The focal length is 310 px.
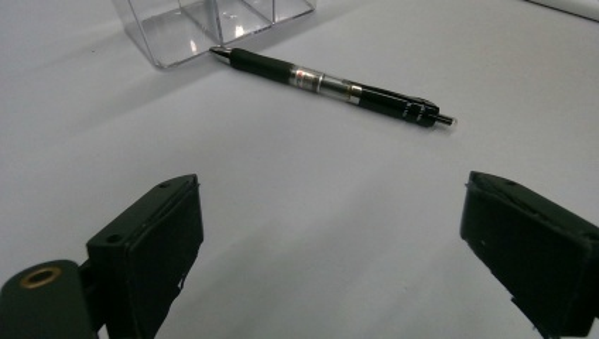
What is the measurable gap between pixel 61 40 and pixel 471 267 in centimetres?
27.0

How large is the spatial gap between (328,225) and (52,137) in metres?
0.15

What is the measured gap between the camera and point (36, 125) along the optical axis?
0.523 ft

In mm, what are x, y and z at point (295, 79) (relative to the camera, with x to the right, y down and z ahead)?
(-2, -52, 178)

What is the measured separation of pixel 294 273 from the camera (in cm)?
12.4

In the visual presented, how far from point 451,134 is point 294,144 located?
0.288ft

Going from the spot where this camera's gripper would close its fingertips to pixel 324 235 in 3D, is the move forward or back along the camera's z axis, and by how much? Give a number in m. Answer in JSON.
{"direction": "forward", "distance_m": 0.020}

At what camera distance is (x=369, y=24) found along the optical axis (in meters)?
0.23

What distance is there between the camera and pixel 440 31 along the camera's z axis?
0.23 metres

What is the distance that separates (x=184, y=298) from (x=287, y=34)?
17.8cm

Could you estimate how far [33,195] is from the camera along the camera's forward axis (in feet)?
0.45

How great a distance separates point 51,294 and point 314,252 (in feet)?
0.30

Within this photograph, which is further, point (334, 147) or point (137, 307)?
point (334, 147)

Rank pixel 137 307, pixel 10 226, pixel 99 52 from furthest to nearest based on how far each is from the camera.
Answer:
1. pixel 99 52
2. pixel 10 226
3. pixel 137 307

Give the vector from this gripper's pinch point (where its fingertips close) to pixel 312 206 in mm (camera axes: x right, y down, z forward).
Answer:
(-4, 10, 28)

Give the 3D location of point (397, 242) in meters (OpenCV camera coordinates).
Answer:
(0.043, 0.032, 0.133)

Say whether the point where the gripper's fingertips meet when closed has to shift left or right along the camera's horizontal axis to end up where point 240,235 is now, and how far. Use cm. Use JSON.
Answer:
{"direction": "left", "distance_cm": 3.5}

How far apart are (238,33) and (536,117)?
0.20 m

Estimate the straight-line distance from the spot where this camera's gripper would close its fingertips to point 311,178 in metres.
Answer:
0.04

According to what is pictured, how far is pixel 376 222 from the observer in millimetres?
138

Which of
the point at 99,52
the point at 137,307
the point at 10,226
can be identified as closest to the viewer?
the point at 137,307

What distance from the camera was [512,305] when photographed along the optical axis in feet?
0.40

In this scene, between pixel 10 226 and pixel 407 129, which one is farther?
pixel 407 129

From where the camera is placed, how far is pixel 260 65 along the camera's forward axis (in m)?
0.18

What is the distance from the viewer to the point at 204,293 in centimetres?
11.8

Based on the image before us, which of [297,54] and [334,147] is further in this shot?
[297,54]

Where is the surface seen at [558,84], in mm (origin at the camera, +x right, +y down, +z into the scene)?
(170, -56, 200)
